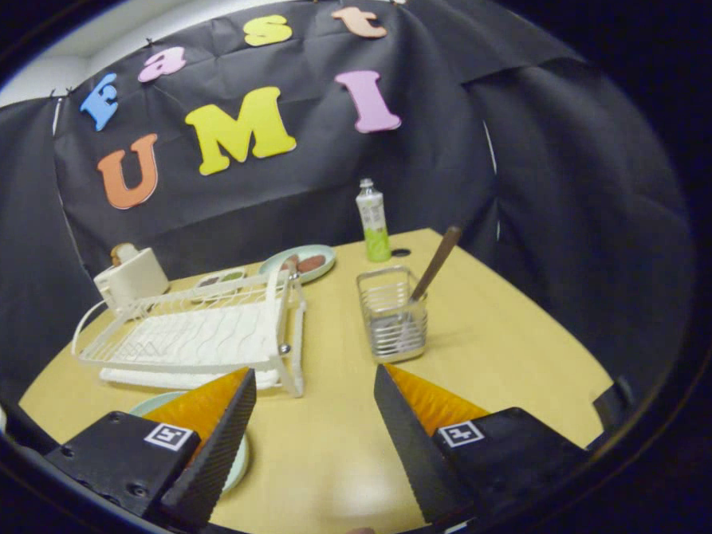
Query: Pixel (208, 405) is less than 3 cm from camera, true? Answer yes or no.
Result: no
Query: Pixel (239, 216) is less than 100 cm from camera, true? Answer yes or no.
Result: yes
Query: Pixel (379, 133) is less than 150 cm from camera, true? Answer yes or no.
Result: yes
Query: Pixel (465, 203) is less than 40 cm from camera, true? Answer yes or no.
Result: no
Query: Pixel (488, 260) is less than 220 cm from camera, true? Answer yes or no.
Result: yes
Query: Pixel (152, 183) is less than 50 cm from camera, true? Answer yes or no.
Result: no
